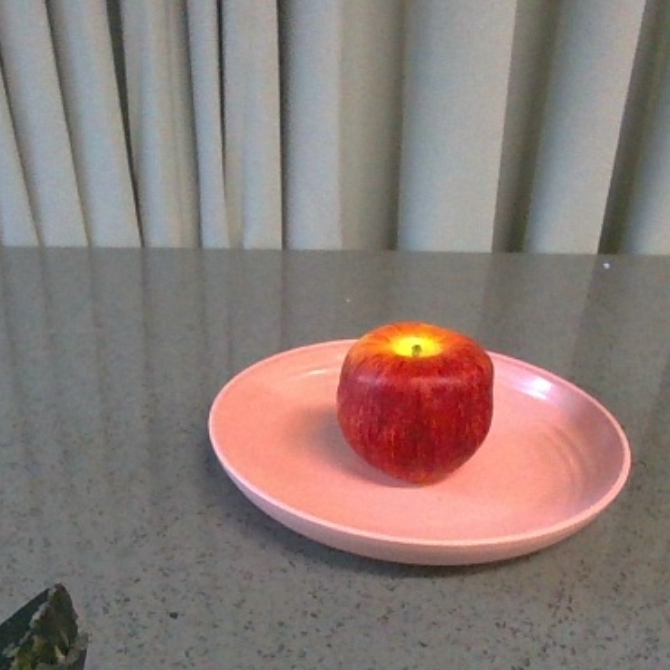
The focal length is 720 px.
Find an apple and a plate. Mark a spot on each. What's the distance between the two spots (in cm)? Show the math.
Apple: pixel (414, 403), depth ≈ 30.4 cm
Plate: pixel (546, 474), depth ≈ 34.3 cm
Offset in the image plane ≈ 7.6 cm
Depth offset = 34.3 - 30.4 = 3.9 cm
Straight-line distance = sqrt(offset in the image plane^2 + depth offset^2) = sqrt(7.6^2 + 3.9^2) = 8.5 cm
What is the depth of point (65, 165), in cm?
67.0
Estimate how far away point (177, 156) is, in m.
0.671
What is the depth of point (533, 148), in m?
0.704
